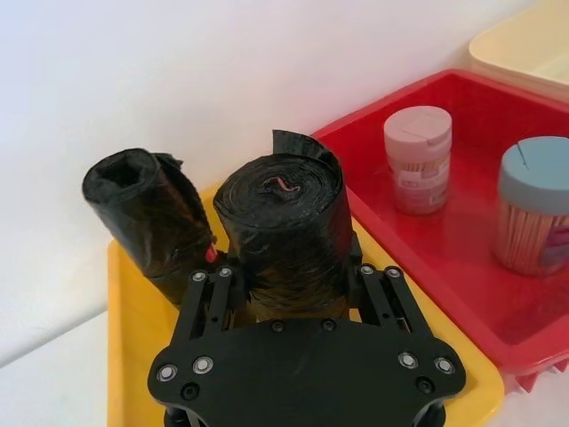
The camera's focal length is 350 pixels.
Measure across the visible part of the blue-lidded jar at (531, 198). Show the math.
Actual size ≈ 9.2 cm
Edges: (531, 137), (531, 275)
Apparent size = 275 − 137 = 138 px
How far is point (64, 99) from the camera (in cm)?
23.1
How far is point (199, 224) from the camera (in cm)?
19.8
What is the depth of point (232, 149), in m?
0.31
